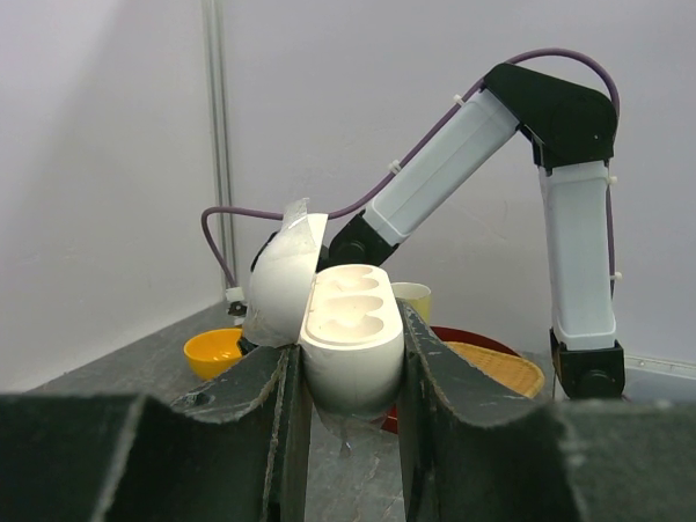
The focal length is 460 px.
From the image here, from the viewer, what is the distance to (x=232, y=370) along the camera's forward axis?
0.093m

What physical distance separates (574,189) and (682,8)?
431 millimetres

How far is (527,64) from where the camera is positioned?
0.723 meters

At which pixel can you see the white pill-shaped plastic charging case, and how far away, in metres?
(353, 325), 0.107 metres

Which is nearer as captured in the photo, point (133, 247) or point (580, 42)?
point (580, 42)

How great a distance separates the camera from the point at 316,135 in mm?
916

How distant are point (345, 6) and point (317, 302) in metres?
0.858

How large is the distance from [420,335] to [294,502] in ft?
0.164

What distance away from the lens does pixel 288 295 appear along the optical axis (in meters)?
0.108

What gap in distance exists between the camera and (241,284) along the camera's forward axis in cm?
109.3

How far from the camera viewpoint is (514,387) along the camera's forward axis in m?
0.627

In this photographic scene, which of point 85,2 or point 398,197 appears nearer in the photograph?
point 398,197

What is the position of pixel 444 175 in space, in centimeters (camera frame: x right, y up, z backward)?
(9.8, 8.7, -45.8)

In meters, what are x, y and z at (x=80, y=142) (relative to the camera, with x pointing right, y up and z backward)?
(-0.433, 0.191, -0.740)

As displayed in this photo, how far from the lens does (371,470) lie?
50.5 cm

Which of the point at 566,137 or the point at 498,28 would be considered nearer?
the point at 566,137

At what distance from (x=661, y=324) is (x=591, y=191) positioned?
1.455 feet

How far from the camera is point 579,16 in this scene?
67.4 centimetres
